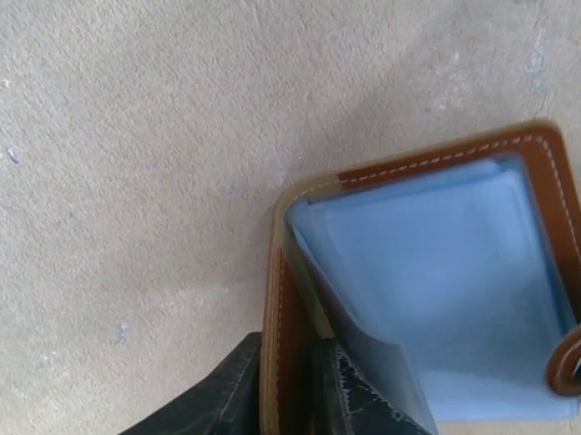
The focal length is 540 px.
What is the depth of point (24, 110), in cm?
12.9
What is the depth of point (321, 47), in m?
0.144
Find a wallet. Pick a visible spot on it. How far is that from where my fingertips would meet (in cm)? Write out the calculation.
Where the fingertips would meet: pixel (294, 344), depth ≈ 14.8 cm
Wallet: pixel (438, 267), depth ≈ 13.5 cm
Ahead = object depth - fingertip depth = 13.5 - 14.8 = -1.3 cm
Right of the fingertips ≈ 3.7 cm
Down from the fingertips ≈ -2.2 cm
Straight-line distance = √(ahead² + right² + down²) = √((-1.3)² + 3.7² + (-2.2)²) = 4.5 cm
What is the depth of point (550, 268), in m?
0.134
